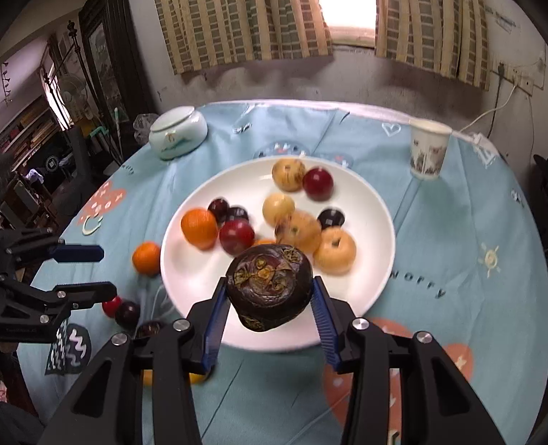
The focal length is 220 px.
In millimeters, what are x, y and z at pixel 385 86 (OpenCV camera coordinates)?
(471, -574, 718)

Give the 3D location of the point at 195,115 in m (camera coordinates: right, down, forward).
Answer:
(-0.167, -0.230, 0.416)

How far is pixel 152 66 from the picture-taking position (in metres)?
1.058

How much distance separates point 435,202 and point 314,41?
798mm

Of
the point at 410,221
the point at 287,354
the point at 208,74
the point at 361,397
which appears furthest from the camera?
the point at 208,74

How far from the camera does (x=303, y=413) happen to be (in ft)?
0.427

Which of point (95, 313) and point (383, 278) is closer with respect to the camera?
point (383, 278)

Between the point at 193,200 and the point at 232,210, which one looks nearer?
the point at 232,210

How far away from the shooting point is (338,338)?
0.220 feet

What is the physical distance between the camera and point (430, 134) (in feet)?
0.754

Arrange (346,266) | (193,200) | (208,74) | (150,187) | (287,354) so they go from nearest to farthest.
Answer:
(287,354) → (346,266) → (193,200) → (150,187) → (208,74)

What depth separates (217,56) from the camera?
86.1 centimetres

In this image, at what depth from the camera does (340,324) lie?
0.239ft

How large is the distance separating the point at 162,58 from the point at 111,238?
136.0 cm

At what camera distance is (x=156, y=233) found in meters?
0.284

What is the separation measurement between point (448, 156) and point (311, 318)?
372 mm

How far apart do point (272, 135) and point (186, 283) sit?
323 mm

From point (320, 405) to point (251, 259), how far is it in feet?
0.468

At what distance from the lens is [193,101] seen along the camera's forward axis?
1.186m

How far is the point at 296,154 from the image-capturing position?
363 millimetres

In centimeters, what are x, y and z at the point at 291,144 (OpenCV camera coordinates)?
(3.2, -14.3, 38.7)

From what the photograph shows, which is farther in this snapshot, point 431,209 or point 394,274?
point 431,209

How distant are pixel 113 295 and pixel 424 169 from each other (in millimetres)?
400
